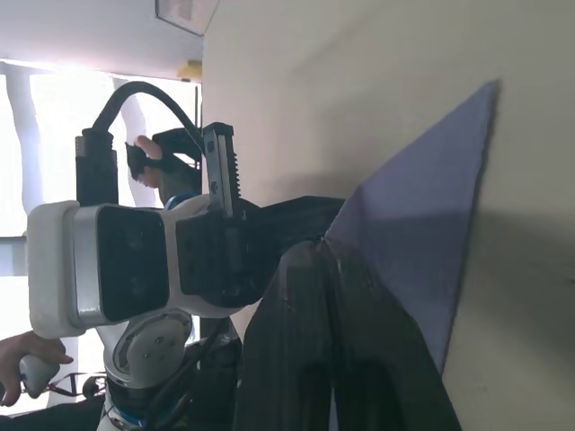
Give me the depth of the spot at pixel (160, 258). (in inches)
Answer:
5.9 in
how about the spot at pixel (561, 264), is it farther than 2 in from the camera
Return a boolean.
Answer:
True
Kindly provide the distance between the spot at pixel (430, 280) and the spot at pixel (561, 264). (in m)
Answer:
0.037 m
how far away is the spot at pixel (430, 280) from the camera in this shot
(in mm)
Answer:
116 mm
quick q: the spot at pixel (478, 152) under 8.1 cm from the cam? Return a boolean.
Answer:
False
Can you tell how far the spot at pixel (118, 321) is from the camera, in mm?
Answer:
126 mm
